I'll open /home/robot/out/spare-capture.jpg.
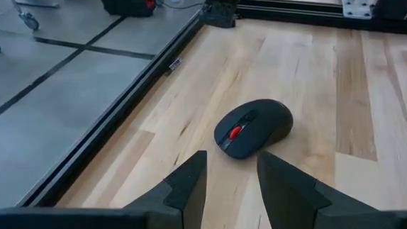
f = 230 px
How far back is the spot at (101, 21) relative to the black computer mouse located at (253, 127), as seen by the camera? Around 2214 mm
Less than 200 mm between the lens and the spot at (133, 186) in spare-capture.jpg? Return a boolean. False
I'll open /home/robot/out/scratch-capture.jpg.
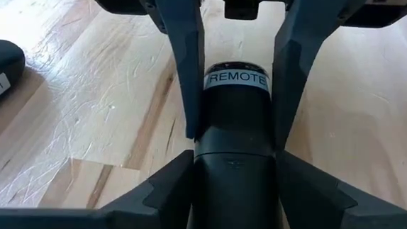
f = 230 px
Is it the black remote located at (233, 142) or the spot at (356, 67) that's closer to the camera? The black remote located at (233, 142)
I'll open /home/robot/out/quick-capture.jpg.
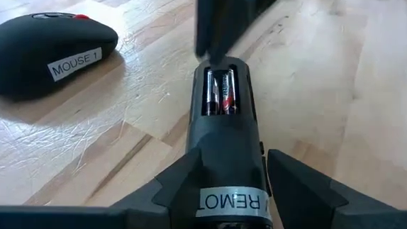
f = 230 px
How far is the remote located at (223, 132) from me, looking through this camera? Around 123 mm
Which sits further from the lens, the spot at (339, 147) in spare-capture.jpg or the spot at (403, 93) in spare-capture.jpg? The spot at (403, 93) in spare-capture.jpg
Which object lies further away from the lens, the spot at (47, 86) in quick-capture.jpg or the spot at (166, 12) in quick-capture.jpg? The spot at (166, 12) in quick-capture.jpg
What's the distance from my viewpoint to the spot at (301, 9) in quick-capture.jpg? Around 268 mm
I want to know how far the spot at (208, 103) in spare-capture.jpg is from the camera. Around 340 mm
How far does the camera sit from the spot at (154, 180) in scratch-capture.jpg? Around 74 mm
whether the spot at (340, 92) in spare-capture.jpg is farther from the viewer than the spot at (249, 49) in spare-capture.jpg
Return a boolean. False
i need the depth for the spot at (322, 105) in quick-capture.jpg Around 167 mm
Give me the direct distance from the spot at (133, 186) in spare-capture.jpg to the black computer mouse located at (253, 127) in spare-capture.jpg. Around 149 mm
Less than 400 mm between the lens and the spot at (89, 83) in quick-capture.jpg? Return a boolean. True
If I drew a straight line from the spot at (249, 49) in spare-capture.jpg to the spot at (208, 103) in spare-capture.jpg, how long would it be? Around 160 mm
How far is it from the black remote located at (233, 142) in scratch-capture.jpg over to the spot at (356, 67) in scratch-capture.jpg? Around 114 mm
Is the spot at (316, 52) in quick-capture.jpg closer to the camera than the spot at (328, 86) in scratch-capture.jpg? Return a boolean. False
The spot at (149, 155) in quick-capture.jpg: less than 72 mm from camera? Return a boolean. False
